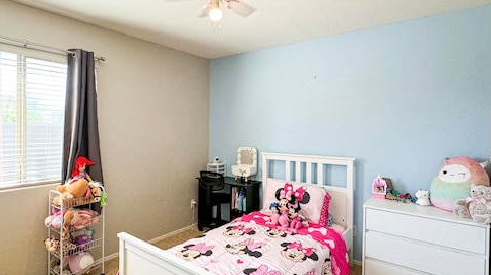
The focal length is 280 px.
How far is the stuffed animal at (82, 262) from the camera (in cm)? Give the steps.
Opposite edges: (69, 268), (92, 256)
Actual span ≈ 24.2 cm
Apparent span = sqrt((92 - 69)^2 + (268 - 256)^2) = 26 px
Distance from the camera = focal length * actual span / apparent span = 280 * 24.2 / 26 = 260.6 cm
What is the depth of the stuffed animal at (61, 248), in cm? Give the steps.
Opposite edges: (43, 242), (74, 251)
Actual span ≈ 28.8 cm
Apparent span = sqrt((74 - 43)^2 + (251 - 242)^2) = 32 px
Distance from the camera = focal length * actual span / apparent span = 280 * 28.8 / 32 = 252.0 cm
